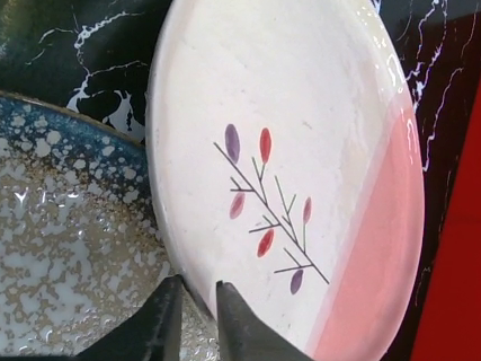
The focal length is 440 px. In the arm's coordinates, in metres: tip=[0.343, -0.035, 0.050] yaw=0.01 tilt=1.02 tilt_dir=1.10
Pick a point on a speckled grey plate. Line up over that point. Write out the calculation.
Speckled grey plate: at (1, 236)
Where the gripper would land: (189, 288)
Offset right in the picture: about -0.057 m
Offset up in the picture: about 0.019 m
Picture right, in the arm's axes = (cos(yaw), sin(yaw)) = (cos(0.01), sin(0.01)) = (1.000, 0.010)
Picture up, in the arm's axes = (-sin(yaw), cos(yaw)) = (-0.010, 1.000)
Move = offset right * picture right + offset up * picture up = -0.057 * (1.000, 0.010) + 0.019 * (-0.010, 1.000) = (-0.057, 0.018) m
New position = tip + move = (0.343, -0.035) + (-0.057, 0.018) = (0.286, -0.017) m
Length of the move = sqrt((-0.057)^2 + 0.018^2) = 0.060 m
Already lined up (within 0.02 m)? 0.060 >= 0.02, so no
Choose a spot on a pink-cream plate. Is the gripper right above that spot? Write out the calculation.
Pink-cream plate: at (285, 159)
Where the gripper would land: (189, 288)
Offset right in the picture: about 0.059 m
Offset up in the picture: about 0.053 m
Picture right, in the arm's axes = (cos(yaw), sin(yaw)) = (cos(0.01), sin(0.01)) = (1.000, 0.010)
Picture up, in the arm's axes = (-sin(yaw), cos(yaw)) = (-0.010, 1.000)
Move = offset right * picture right + offset up * picture up = 0.059 * (1.000, 0.010) + 0.053 * (-0.010, 1.000) = (0.058, 0.054) m
New position = tip + move = (0.343, -0.035) + (0.058, 0.054) = (0.401, 0.019) m
Length of the move = sqrt(0.058^2 + 0.054^2) = 0.079 m
Lined up (within 0.02 m)? 0.079 >= 0.02, so no
